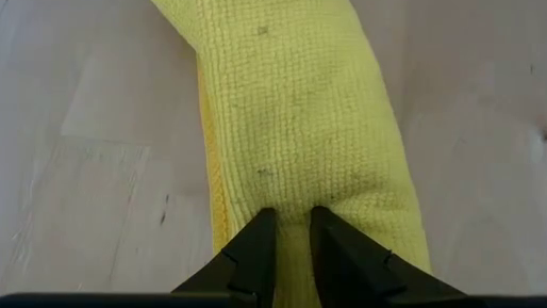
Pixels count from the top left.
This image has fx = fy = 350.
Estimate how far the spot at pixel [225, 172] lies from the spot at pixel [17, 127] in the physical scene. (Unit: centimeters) That's roughly 10.1 cm.
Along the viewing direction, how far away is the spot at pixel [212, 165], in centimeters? The depth is 10.6 cm.
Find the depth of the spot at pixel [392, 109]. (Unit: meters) Its depth is about 0.111 m.
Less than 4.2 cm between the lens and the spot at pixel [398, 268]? no
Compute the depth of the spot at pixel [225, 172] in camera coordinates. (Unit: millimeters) The depth is 100 mm.
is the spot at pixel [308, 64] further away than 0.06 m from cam yes
